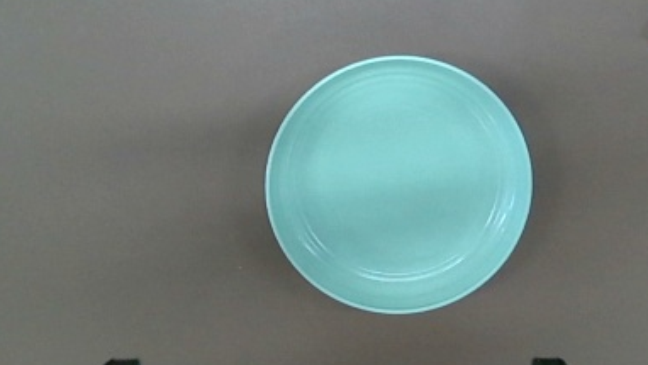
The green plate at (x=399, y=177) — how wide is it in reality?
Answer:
about 194 mm
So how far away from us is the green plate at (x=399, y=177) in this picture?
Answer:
about 504 mm
